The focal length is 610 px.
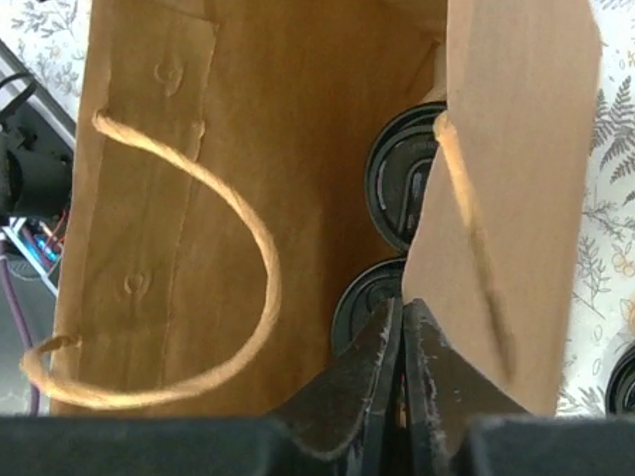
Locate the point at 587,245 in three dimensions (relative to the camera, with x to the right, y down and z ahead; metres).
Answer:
(0.196, 0.005, 0.421)

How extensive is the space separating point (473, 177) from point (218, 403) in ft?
0.536

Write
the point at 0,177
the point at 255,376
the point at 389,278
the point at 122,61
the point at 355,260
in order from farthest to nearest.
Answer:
the point at 0,177 → the point at 355,260 → the point at 389,278 → the point at 255,376 → the point at 122,61

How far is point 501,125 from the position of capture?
18.2cm

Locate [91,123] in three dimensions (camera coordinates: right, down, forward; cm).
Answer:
(-7.0, -3.6, 20.5)

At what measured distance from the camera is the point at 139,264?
231 millimetres

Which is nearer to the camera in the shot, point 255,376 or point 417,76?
point 255,376

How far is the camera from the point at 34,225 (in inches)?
25.81

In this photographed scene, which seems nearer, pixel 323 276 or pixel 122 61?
pixel 122 61

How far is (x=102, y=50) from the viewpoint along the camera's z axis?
201mm

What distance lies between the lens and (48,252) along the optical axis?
2.121ft

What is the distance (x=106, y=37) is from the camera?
0.201 meters

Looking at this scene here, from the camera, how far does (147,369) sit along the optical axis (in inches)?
9.47

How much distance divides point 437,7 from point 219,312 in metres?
0.205

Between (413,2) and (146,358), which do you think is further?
(413,2)

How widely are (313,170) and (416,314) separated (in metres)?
0.195

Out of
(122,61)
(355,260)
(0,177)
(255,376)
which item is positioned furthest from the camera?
(0,177)

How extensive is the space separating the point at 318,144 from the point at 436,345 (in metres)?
0.218

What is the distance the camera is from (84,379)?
0.216 meters

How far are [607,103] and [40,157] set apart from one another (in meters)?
0.491

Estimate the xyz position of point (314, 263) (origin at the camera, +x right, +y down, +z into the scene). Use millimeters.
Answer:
(0, 13, 326)

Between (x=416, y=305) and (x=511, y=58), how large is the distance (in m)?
0.097

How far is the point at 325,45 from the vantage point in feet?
0.988
